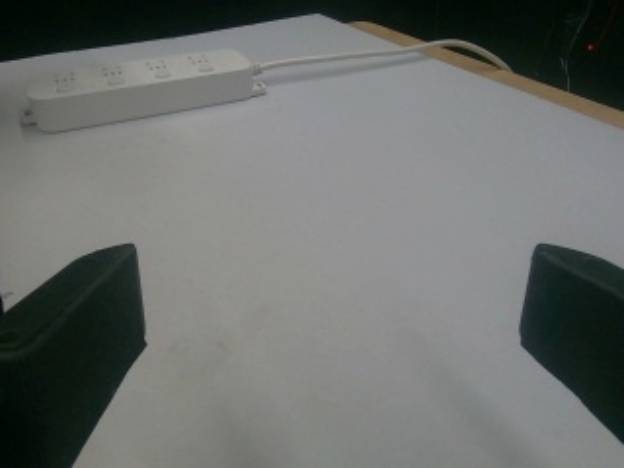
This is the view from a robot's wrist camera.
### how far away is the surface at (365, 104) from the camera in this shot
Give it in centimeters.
around 43.3 centimeters

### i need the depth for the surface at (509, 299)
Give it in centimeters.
around 23.9 centimeters

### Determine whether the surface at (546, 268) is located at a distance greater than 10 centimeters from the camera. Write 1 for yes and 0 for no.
0

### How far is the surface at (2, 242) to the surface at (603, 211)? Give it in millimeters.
around 399 millimeters

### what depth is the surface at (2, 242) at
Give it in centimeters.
around 24.5 centimeters

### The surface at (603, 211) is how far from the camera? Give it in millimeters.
around 310 millimeters

